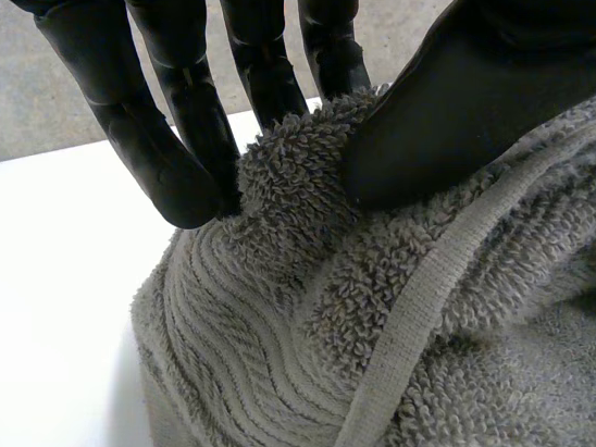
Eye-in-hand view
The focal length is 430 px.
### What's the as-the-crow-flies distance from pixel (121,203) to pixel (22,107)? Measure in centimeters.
29.2

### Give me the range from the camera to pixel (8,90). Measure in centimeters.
55.2

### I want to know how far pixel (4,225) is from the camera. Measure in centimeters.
38.3

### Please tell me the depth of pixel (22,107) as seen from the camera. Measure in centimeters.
56.3

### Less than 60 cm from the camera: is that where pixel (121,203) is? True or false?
true

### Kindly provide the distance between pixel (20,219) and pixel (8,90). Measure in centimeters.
25.8

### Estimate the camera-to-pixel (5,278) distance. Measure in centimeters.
29.6

